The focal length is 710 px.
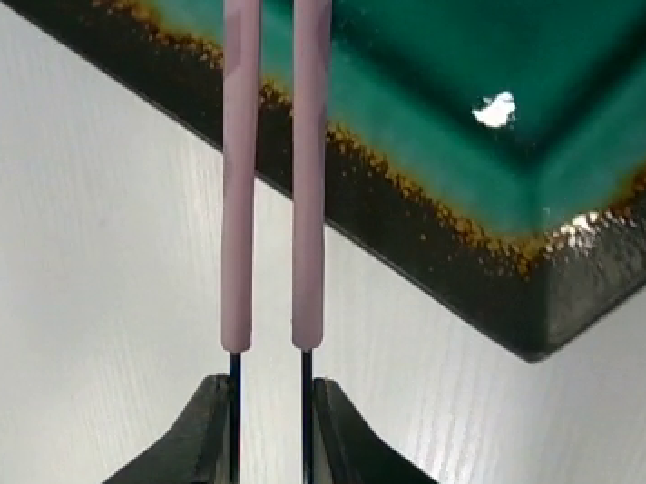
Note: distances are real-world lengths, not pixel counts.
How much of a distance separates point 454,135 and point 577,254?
0.050m

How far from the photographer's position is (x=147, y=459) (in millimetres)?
94

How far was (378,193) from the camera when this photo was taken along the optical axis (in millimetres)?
212

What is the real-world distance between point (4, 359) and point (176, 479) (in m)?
0.266

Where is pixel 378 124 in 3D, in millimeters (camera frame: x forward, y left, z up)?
(207, -15, 33)

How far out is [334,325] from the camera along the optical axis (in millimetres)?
262

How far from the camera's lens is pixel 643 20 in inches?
7.17

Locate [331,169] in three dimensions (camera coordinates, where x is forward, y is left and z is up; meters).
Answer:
(0.211, -0.002, 0.021)

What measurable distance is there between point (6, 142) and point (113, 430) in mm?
145

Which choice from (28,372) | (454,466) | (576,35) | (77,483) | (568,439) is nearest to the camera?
(576,35)

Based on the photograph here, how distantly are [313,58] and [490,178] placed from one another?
98mm

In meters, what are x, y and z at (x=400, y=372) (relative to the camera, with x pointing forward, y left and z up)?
(0.267, -0.029, -0.049)

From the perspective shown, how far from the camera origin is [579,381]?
0.820 ft

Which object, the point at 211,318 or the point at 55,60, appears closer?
the point at 55,60

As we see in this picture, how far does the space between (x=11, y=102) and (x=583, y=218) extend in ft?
0.626

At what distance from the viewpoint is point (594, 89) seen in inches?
7.58

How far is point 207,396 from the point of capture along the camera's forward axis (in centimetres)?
12.4

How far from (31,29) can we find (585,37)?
16.6 cm

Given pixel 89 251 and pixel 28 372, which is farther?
pixel 28 372

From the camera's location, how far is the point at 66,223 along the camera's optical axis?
0.268 metres

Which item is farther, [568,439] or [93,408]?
[93,408]

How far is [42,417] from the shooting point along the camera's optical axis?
33.3 cm

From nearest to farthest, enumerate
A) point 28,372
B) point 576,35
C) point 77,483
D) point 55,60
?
point 576,35, point 55,60, point 28,372, point 77,483
